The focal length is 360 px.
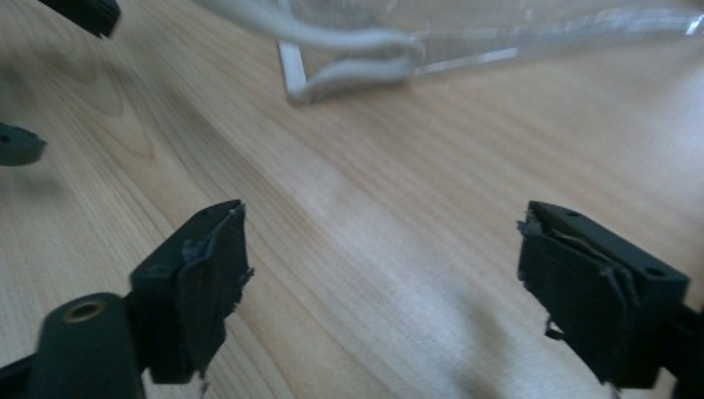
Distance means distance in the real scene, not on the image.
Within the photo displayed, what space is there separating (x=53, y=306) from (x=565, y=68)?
0.248 meters

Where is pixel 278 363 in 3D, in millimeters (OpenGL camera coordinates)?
(-24, -53, -116)

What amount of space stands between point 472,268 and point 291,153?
0.299 ft

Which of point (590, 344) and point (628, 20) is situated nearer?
point (590, 344)

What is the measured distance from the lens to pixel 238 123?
0.582 feet

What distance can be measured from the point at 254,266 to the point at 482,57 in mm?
156

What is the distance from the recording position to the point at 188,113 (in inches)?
7.23

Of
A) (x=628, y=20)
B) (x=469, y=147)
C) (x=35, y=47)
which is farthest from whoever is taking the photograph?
(x=35, y=47)

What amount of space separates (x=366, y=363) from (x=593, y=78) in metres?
0.173

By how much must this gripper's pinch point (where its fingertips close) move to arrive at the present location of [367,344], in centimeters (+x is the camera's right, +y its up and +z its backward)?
(-0.3, -4.1, -0.5)

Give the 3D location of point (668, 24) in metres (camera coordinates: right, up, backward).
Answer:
(0.173, 0.095, -0.196)

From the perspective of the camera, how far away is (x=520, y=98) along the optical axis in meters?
0.173

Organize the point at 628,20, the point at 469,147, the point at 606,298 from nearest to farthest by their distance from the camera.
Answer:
the point at 606,298 → the point at 469,147 → the point at 628,20

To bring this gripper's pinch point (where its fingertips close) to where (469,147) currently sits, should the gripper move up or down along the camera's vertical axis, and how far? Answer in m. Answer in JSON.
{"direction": "up", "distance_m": 0.029}

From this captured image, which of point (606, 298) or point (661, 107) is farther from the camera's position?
point (661, 107)

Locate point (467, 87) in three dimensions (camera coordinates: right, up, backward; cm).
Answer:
(5.8, 5.6, -18.0)

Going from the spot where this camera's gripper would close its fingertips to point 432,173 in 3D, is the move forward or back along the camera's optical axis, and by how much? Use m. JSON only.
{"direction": "forward", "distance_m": 0.041}

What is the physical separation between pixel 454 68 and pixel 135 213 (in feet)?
0.548

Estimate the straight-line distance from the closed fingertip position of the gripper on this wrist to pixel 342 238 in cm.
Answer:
3.1

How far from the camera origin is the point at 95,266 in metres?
0.140

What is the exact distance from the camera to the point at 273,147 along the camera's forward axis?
6.61 inches

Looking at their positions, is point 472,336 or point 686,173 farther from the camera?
point 686,173

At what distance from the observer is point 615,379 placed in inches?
2.59

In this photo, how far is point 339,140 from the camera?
0.547 ft

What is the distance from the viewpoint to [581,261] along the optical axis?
71mm

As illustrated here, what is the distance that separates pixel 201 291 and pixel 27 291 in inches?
4.62

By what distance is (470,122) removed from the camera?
16.7 cm
